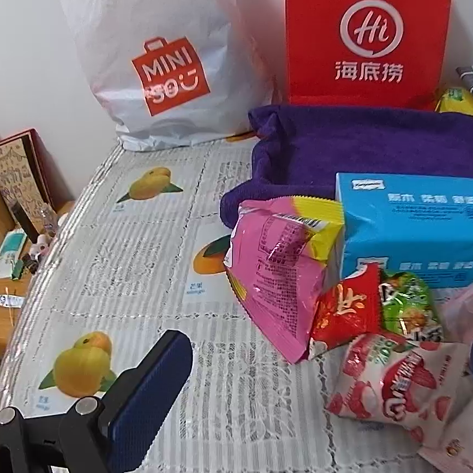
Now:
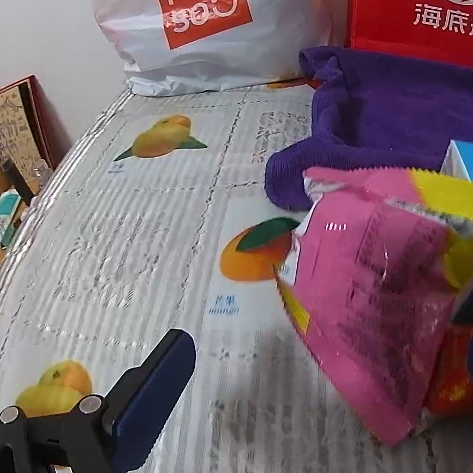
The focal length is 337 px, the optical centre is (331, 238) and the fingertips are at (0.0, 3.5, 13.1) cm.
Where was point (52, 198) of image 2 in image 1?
[71, 230]
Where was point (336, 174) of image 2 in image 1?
[258, 203]
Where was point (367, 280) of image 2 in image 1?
[264, 257]
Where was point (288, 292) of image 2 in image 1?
[232, 276]
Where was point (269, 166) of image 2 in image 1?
[222, 202]
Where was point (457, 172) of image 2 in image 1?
[337, 194]
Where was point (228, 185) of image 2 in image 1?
[198, 216]
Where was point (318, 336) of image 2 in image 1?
[249, 300]
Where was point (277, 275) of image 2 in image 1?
[225, 266]
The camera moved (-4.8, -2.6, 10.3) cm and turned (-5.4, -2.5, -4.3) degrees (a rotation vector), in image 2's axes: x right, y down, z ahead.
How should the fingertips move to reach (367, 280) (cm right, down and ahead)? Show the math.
Same point in image 1: (264, 257)
Lens distortion: small
With the camera's turn undone = (264, 257) rotated by (5.4, 2.5, 4.3) degrees = (279, 221)
Disparity in x = 279 − 367 = -88 px
Pixels from centre = 279 − 331 = -52 px
Depth = (focal length × move right − pixels from centre × move ahead) / disparity = (337 × (-4.8) − (-52) × 10.3) / (-88) = (-1617.6 − (-535.6)) / (-88) = -1082 / (-88) = 12.3 cm
Right of the camera = (x − centre x) × depth / focal length = (367 − 331) × 12.3 / 337 = 1.3 cm
Down from the camera = (y − centre y) × depth / focal length = (280 − 238) × 12.3 / 337 = 1.5 cm
Offset = (right, down, depth) − fingertips = (1.3, 1.5, 12.3) − (0.0, 3.5, 13.1) = (1.3, -2.0, -0.8) cm
Between the fingers? no
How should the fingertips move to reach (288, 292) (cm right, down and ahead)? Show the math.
Same point in image 1: (232, 276)
Lens distortion: small
With the camera's turn undone = (232, 276) rotated by (5.4, 2.5, 4.3) degrees = (247, 237)
Disparity in y = 237 − 292 = -55 px
Pixels from centre = 237 − 238 = -1 px
Depth = (focal length × move down − pixels from centre × move ahead) / disparity = (337 × (-2.6) − (-1) × 10.3) / (-55) = (-876.2 − (-10.3)) / (-55) = -865.9 / (-55) = 15.7 cm
Right of the camera = (x − centre x) × depth / focal length = (288 − 331) × 15.7 / 337 = -2.0 cm
Down from the camera = (y − centre y) × depth / focal length = (292 − 238) × 15.7 / 337 = 2.5 cm
Offset = (right, down, depth) − fingertips = (-2.0, 2.5, 15.7) − (0.0, 3.5, 13.1) = (-2.0, -1.0, 2.6) cm
Between the fingers? no
